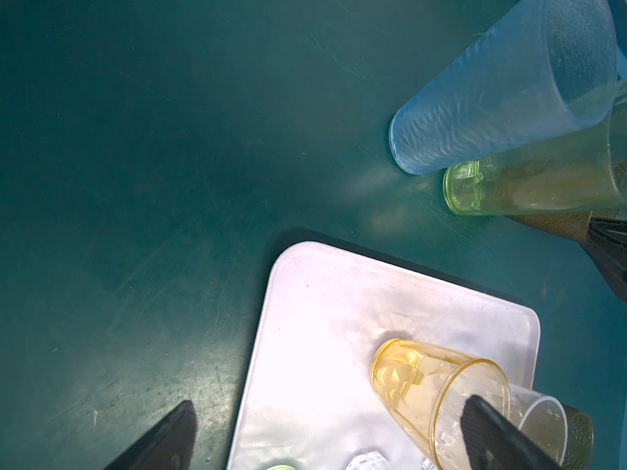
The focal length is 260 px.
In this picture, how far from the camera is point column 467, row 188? 26.1 cm
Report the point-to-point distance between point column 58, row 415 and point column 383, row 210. 27.9 cm
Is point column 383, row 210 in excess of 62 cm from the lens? no
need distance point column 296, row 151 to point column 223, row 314 13.7 cm
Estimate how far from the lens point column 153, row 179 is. 19.3 cm
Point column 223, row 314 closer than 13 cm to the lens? no
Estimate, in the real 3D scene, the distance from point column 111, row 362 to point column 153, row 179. 11.8 cm
